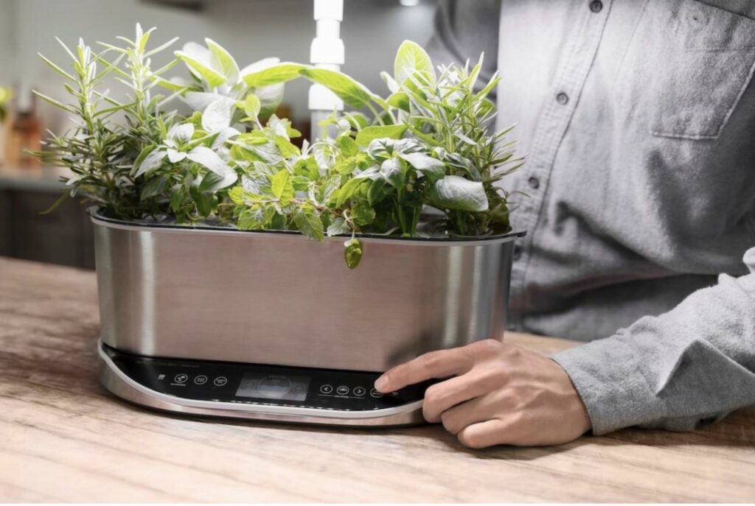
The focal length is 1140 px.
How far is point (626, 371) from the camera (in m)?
1.04
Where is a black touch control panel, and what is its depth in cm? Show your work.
Location: (261, 383)
Opposite edges: (114, 362), (422, 397)
Size in pixels = √((422 - 114)² + (397 - 362)²) = 310 px
Real size ≈ 28.0 cm
Depth = focal length · real size / size in pixels = 1140 · 28.0 / 310 = 103.0 cm
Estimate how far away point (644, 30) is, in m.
1.28
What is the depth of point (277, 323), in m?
1.03
